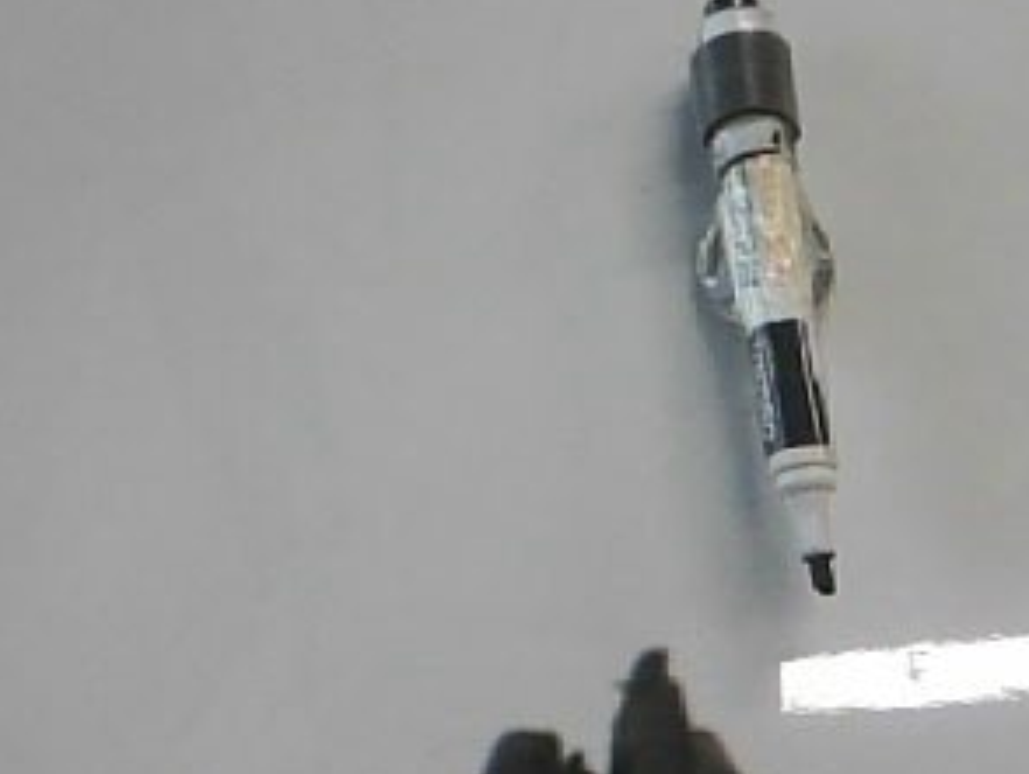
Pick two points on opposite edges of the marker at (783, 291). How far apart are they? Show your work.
Physical span ≈ 2.8 cm
Edges: (707, 301), (832, 285)
Span in the image = √((832 - 707)² + (301 - 285)²) = 126 px
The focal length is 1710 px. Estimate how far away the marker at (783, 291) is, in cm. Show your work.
Depth = focal length · physical span / span in the image = 1710 · 2.8 / 126 = 38.0 cm
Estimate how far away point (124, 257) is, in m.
0.40
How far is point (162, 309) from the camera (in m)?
0.40
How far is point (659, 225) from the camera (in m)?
0.40
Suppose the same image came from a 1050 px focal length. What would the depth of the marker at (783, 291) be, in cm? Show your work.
Depth = focal length · physical span / span in the image = 1050 · 2.8 / 126 = 23.3 cm
